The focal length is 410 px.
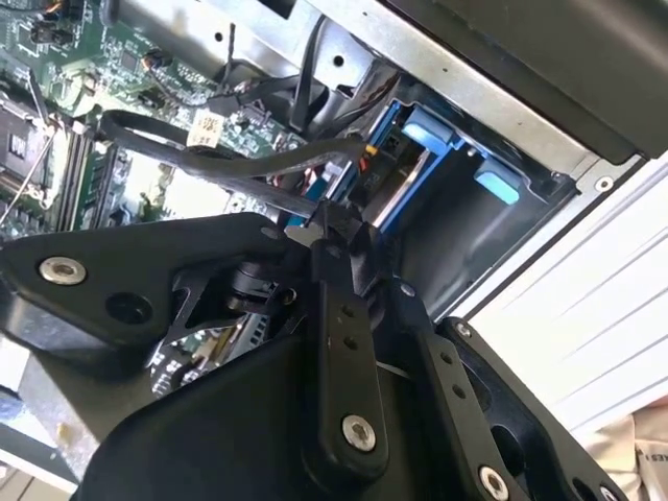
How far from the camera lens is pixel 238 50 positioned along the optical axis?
28.4cm

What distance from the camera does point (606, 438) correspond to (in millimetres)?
502

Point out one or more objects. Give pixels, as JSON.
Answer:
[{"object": "flat black wire", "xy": [210, 157]}]

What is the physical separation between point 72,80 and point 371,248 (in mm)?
297

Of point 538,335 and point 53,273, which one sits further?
point 538,335

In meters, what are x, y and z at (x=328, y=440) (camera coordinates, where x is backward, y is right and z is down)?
(-0.060, -0.001, 0.028)

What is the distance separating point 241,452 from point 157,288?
3.3cm

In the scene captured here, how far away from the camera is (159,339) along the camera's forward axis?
0.068 meters

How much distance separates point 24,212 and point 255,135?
24.5cm

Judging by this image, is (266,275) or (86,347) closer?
(86,347)

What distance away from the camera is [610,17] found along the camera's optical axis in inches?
4.23

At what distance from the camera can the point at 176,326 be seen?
0.088 metres

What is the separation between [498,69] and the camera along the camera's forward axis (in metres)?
0.117

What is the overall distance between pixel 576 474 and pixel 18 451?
15.75 inches

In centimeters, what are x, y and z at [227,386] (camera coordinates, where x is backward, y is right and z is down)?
(-7.0, -1.8, 2.3)

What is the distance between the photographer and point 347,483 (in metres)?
0.060

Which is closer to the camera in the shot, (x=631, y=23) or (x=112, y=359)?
(x=112, y=359)

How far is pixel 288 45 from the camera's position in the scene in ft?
0.625
